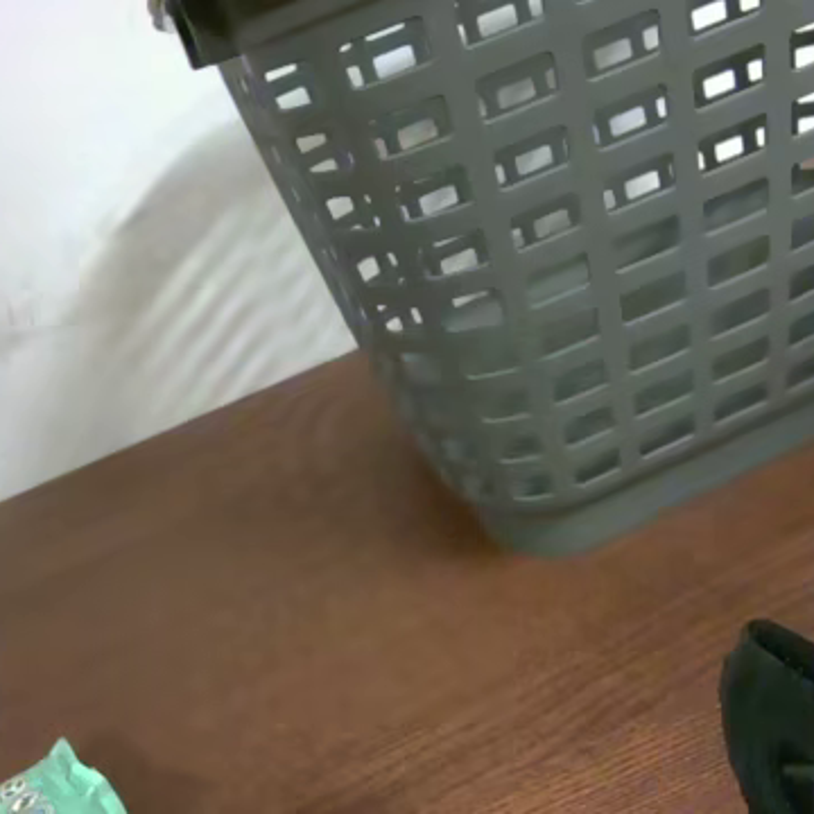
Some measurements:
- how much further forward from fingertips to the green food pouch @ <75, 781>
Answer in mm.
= 137
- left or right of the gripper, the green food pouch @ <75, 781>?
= left
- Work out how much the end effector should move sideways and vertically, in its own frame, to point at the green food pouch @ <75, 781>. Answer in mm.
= 125 to the left, then 206 down
